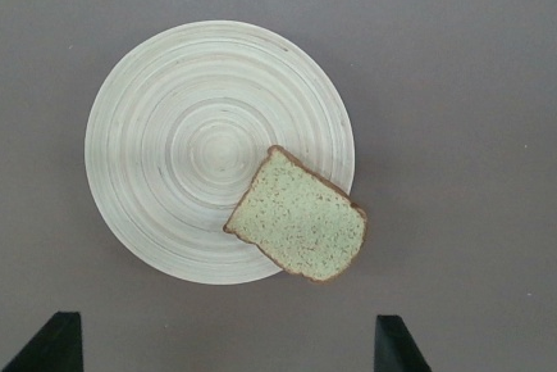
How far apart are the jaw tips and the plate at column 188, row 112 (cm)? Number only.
42.2
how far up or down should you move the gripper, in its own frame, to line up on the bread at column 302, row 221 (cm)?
6.6 down
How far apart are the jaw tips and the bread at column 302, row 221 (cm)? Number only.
39.4
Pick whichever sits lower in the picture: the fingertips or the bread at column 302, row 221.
the fingertips
